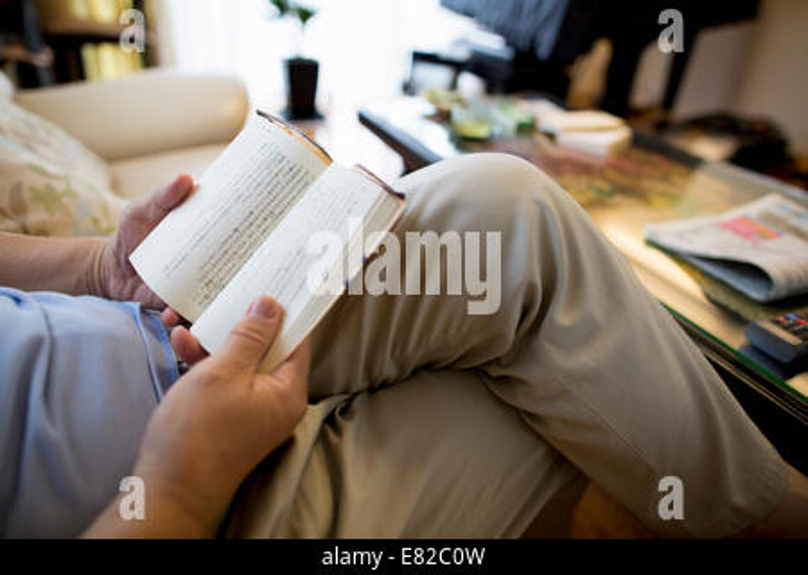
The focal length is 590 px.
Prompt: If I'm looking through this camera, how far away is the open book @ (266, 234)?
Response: about 53.4 cm

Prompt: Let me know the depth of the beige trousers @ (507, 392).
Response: about 54.8 cm

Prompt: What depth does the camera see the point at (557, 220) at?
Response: about 51.7 cm

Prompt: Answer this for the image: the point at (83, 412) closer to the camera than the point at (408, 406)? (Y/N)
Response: Y

